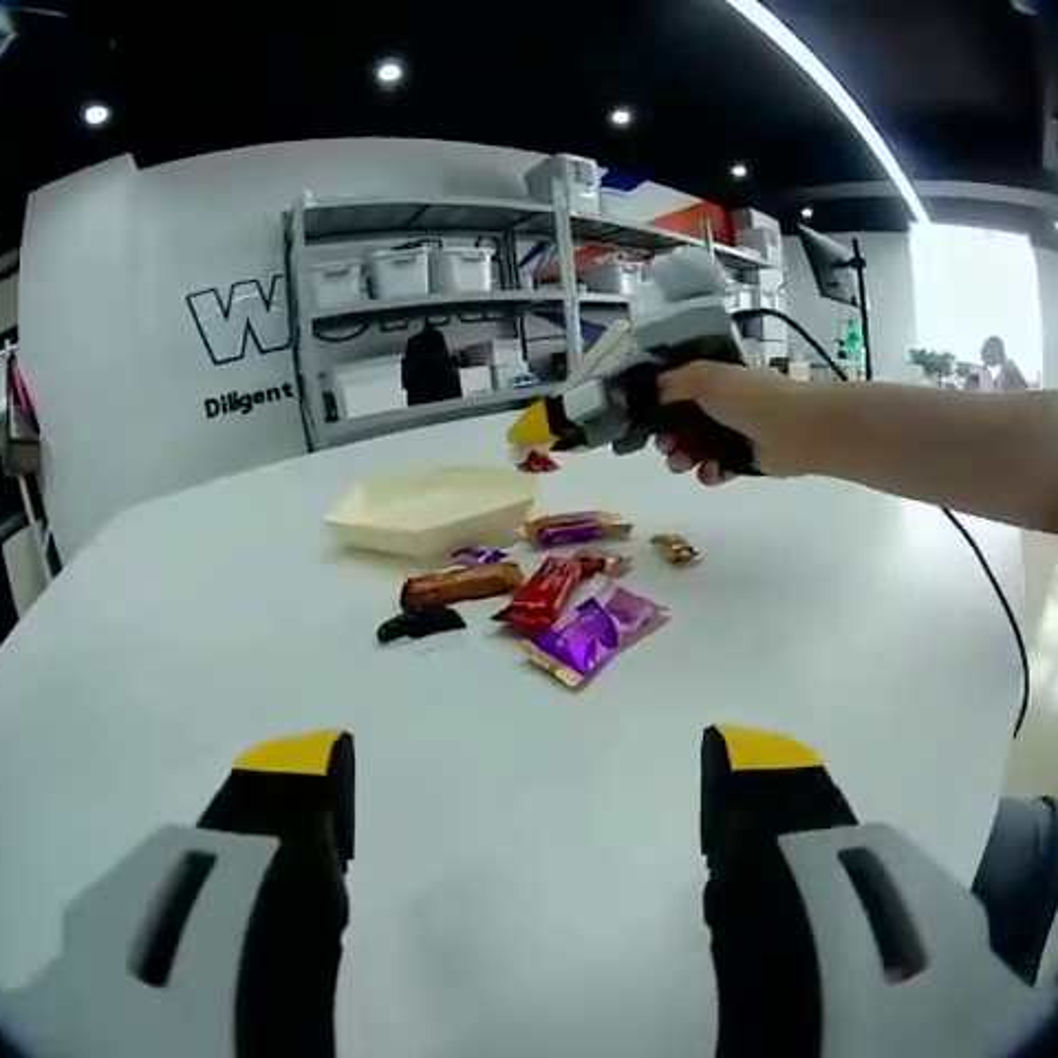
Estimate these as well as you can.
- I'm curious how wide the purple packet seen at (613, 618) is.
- 35 millimetres
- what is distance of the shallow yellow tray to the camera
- 503 millimetres
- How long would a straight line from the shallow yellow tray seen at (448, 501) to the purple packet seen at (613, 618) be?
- 295 millimetres
